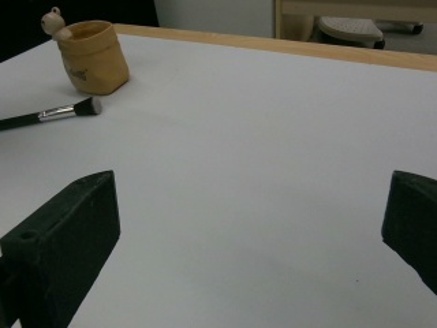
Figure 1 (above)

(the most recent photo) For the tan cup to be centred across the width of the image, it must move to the right.
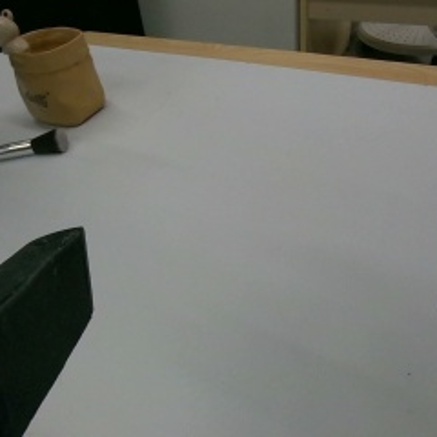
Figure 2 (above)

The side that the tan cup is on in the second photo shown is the left.
